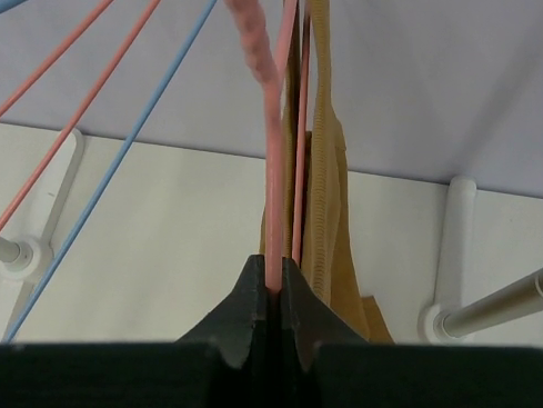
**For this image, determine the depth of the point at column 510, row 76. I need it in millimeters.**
364 mm

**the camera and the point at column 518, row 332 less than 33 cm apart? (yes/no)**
No

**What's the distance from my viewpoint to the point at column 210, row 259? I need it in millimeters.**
540 mm

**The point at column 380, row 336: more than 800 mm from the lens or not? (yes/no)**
No

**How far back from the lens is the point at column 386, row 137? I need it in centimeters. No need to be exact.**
49 cm

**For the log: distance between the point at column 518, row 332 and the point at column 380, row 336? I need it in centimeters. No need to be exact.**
16 cm

